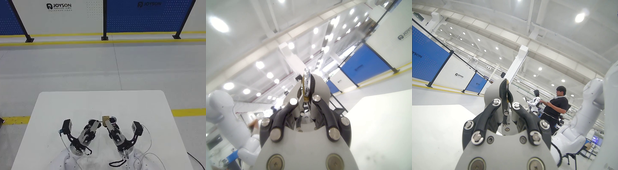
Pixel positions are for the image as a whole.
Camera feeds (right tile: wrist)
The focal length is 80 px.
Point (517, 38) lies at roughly 16.8 feet from the camera.
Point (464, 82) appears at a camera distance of 10.4 feet.
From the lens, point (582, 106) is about 1.3 feet away.
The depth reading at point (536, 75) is 22.5 feet.
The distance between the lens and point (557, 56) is 15.2 feet.
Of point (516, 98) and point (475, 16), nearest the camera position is point (516, 98).
